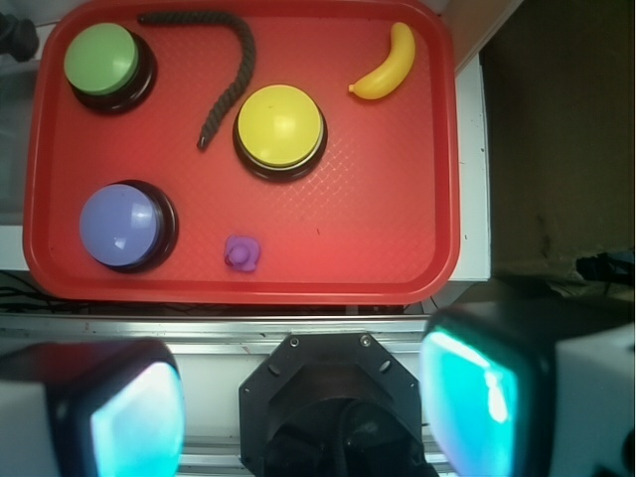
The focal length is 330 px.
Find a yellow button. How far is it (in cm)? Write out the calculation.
Pixel: (280, 126)
Edges: (248, 98), (312, 153)
Size in pixels = sqrt((312 - 248)**2 + (153 - 98)**2) = 84 px
Physical size ~ 7.3 cm
Distance from the camera = focal length * physical size / size in pixels = 330 * 7.3 / 84 = 28.7 cm
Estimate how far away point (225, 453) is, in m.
0.295
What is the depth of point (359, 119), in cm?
32.7
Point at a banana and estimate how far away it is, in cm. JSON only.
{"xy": [388, 67], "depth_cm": 31.3}
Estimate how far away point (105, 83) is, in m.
0.286
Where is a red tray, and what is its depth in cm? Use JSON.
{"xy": [443, 149], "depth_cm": 32.1}
